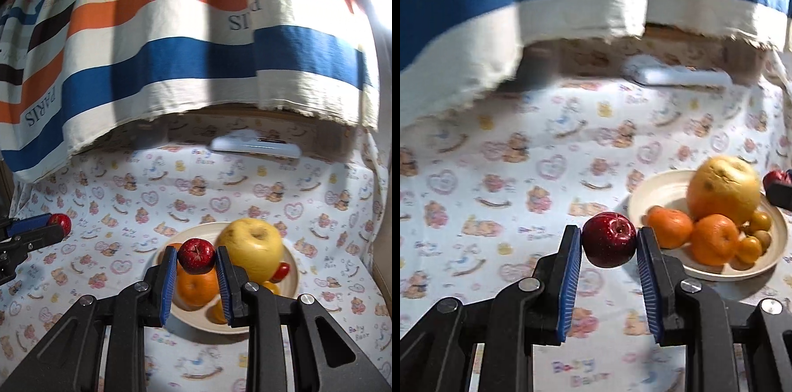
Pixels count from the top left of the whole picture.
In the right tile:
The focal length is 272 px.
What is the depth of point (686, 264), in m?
0.245
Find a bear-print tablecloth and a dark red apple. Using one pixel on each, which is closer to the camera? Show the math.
Bear-print tablecloth: at (452, 178), depth ≈ 27.4 cm
Dark red apple: at (610, 240), depth ≈ 11.8 cm
Comparison: 11.8 < 27.4
Closer: dark red apple
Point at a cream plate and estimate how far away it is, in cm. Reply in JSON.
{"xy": [778, 238], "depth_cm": 26.1}
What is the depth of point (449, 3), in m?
0.127
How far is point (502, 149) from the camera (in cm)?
28.4
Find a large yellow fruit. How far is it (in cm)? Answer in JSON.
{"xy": [725, 189], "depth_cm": 26.2}
